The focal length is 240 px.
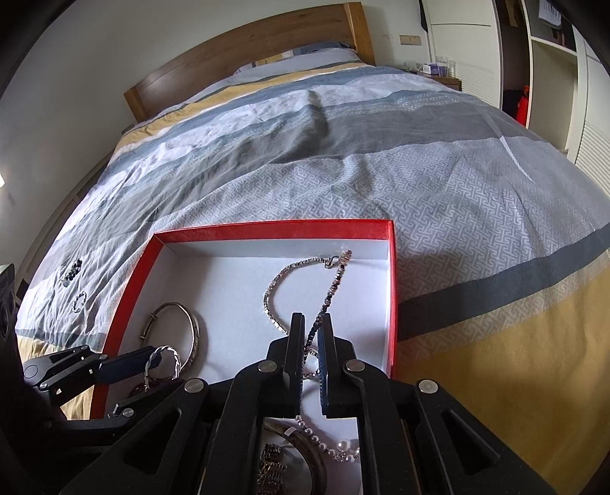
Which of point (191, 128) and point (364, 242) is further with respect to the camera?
point (191, 128)

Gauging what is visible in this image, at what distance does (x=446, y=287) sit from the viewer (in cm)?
12.7

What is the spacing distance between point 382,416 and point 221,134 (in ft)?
1.896

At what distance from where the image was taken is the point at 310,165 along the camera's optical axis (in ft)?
0.777

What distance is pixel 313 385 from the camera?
0.395 feet

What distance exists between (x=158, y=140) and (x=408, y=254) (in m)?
1.190

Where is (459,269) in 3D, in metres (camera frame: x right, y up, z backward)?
(0.096, -0.006, -0.131)

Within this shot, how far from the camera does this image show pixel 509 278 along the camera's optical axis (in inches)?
4.44

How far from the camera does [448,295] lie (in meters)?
0.123

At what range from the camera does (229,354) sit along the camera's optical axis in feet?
0.468

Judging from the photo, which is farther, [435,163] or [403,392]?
[435,163]

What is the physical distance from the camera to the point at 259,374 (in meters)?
0.073

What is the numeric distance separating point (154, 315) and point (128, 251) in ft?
0.534

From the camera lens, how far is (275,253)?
0.568 ft

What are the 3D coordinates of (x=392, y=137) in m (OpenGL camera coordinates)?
(0.103, 0.153, -0.254)

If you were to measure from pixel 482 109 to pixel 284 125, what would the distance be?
37.2cm

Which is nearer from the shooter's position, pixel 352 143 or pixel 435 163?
pixel 435 163

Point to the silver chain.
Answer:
(275, 282)
